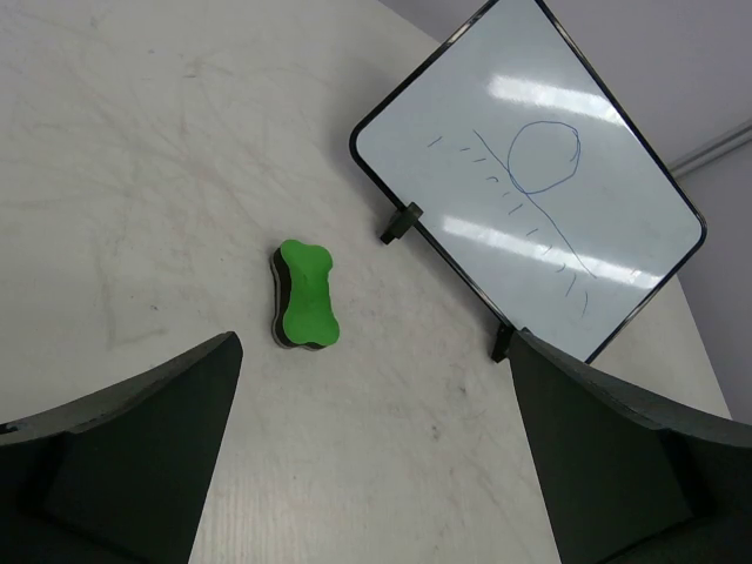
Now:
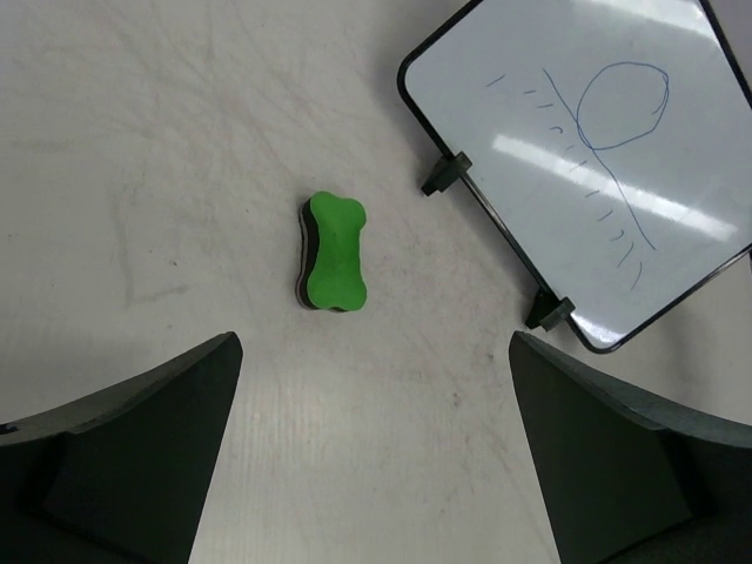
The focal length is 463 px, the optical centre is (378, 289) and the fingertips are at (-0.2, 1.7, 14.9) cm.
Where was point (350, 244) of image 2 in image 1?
[320, 285]
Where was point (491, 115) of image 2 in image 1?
[435, 170]
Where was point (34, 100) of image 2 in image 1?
[25, 167]
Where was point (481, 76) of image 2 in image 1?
[422, 138]
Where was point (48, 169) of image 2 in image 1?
[36, 225]
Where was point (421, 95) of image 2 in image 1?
[370, 158]
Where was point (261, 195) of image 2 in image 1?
[234, 246]
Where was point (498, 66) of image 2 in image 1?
[436, 129]
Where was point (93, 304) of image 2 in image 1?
[77, 347]
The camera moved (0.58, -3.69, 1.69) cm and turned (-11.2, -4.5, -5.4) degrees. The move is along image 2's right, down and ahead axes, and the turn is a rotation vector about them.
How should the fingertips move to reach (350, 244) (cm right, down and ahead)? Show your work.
In image 1: (320, 285)
Lens distortion: small
Without the rotation = (320, 285) rotated by (11.2, 4.5, 5.4) degrees = (361, 190)
Shift in y = 190 - 244 = -54 px
Pixels from centre = 190 - 289 = -99 px
Depth = (focal length * move down - pixels from centre * move ahead) / shift = (463 * (-3.69) - (-99) * 1.69) / (-54) = (-1708.47 - (-167.31)) / (-54) = -1541.16 / (-54) = 28.5 cm
Right of the camera = (x - centre x) * depth / focal length = (350 - 378) * 28.5 / 463 = -1.7 cm
Down from the camera = (y - centre y) * depth / focal length = (244 - 289) * 28.5 / 463 = -2.8 cm
From the fingertips = (right, down, depth) - fingertips = (-1.7, -2.8, 28.5) - (-0.2, 1.7, 14.9) = (-1.5, -4.5, 13.6) cm
Would closing now pinch that exact spot? no
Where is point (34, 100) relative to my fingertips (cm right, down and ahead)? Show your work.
In image 1: (25, 167)
Lens distortion: small
Without the rotation = (25, 167) rotated by (11.2, 4.5, 5.4) degrees = (72, 41)
Shift in y = 41 - 100 = -59 px
Pixels from centre = 41 - 289 = -248 px
Depth = (focal length * move down - pixels from centre * move ahead) / shift = (463 * (-3.69) - (-248) * 1.69) / (-59) = (-1708.47 - (-419.12)) / (-59) = -1289.35 / (-59) = 21.9 cm
Right of the camera ~ -16.5 cm
Down from the camera ~ -9.1 cm
From the fingertips = (right, down, depth) - fingertips = (-16.5, -9.1, 21.9) - (-0.2, 1.7, 14.9) = (-16.3, -10.8, 7.0) cm
Would closing now pinch that exact spot? no
